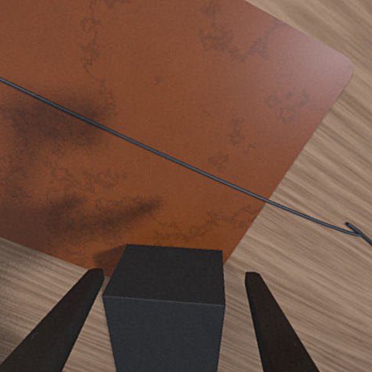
1. what depth is the spot at pixel x=128, y=26 at
Reply in plain English.
16.0 cm, roughly.
2. Compute the depth of the spot at pixel x=122, y=356 in camera coordinates. Reply in plain English.
Around 21.3 cm.
3. What's the range from the camera to the box @ x=166, y=309? Reply in plain English.
It's about 18.1 cm away.
